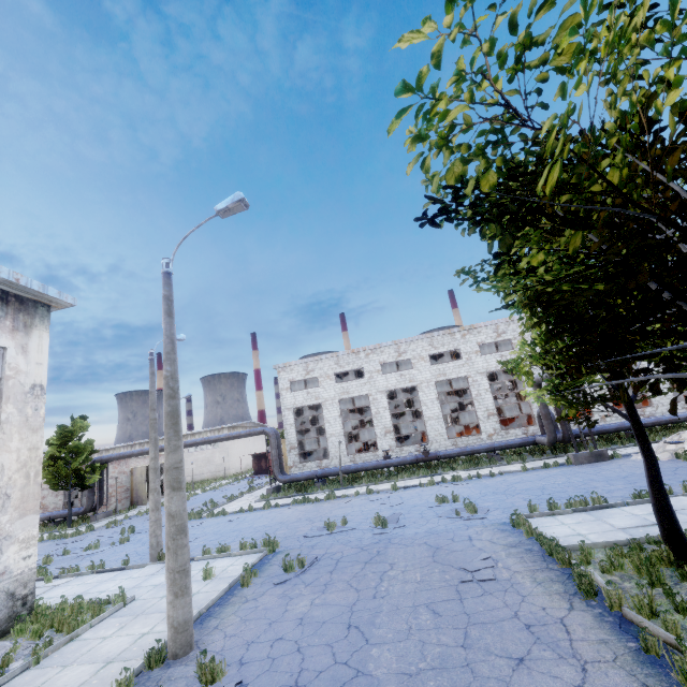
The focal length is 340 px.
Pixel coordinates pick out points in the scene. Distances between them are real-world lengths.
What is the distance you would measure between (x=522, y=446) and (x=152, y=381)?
24.1m

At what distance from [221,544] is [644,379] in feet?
53.3

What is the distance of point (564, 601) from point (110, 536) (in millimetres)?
24823

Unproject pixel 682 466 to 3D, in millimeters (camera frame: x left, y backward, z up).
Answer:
(-14666, -14875, -5322)

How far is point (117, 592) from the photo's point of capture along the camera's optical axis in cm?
1123

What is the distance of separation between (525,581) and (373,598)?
3.39 meters

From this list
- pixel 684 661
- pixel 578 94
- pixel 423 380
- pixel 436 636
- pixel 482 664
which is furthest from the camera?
pixel 423 380

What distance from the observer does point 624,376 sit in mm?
4914

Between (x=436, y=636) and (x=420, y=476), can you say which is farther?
(x=420, y=476)

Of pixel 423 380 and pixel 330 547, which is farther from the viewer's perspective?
pixel 423 380

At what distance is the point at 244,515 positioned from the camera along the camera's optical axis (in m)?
20.7

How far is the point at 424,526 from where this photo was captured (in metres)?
12.6

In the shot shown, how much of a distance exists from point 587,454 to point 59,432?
3880cm

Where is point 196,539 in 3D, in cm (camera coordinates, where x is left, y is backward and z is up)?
(712, -1670, -953)

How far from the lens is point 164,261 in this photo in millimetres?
9141

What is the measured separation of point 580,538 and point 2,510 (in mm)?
16106

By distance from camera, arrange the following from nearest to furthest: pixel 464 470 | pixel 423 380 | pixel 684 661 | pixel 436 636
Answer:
pixel 684 661
pixel 436 636
pixel 464 470
pixel 423 380

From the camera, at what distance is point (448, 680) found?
5.08m

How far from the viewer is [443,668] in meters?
5.33

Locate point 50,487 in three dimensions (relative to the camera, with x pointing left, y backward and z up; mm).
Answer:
(23604, -27719, -11651)

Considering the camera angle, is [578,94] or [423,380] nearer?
[578,94]

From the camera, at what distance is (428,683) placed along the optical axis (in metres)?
5.08

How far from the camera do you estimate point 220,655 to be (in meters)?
6.69
